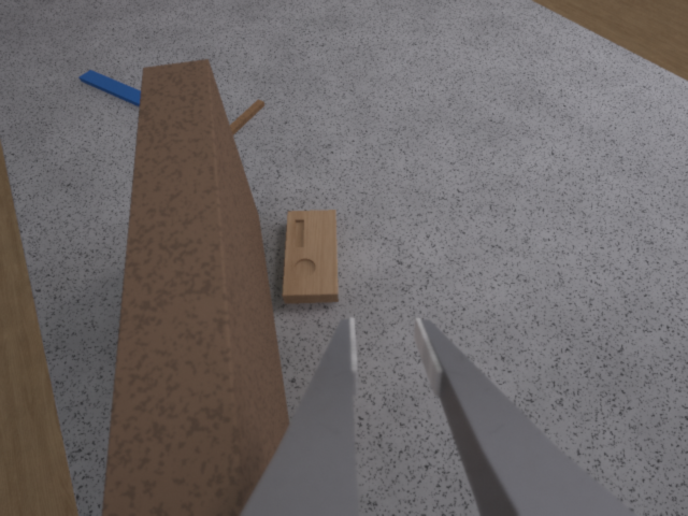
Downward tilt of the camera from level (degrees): 58
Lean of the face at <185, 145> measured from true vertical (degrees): 90
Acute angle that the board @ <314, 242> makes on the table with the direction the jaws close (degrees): 88
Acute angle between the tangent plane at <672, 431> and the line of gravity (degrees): 90
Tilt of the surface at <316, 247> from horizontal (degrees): 0
